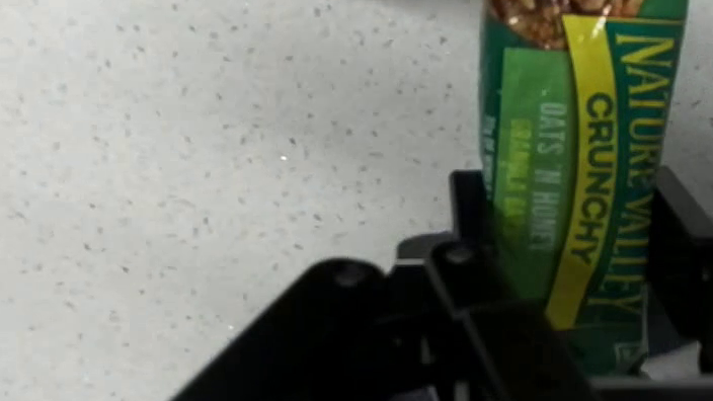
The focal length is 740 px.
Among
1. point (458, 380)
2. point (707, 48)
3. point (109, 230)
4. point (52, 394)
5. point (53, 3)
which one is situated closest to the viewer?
point (458, 380)

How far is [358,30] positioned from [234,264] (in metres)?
0.110

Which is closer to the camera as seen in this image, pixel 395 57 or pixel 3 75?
pixel 395 57

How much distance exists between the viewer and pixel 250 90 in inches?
10.98

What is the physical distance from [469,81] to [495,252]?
0.418 ft

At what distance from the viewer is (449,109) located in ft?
0.876

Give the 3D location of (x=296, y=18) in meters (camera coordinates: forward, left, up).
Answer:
(0.265, 0.021, 0.065)

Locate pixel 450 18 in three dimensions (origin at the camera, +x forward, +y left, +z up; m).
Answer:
(0.254, -0.033, 0.064)

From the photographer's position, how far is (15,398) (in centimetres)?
35.8

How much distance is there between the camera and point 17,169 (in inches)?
12.21

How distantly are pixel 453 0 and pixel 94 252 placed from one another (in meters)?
0.180

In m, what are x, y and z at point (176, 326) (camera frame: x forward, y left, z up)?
(0.326, 0.075, -0.052)

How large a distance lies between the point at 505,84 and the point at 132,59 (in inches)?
7.25

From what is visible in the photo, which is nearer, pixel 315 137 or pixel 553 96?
pixel 553 96

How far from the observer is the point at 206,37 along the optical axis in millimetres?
273

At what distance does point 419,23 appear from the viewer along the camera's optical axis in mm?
257

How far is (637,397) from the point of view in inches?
3.75

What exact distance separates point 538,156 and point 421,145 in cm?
13.5

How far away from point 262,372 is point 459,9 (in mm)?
181

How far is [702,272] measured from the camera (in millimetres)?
131

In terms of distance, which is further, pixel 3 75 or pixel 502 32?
pixel 3 75

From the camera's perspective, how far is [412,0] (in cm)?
25.4

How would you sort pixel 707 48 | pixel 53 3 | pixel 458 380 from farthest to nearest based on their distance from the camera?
pixel 53 3
pixel 707 48
pixel 458 380
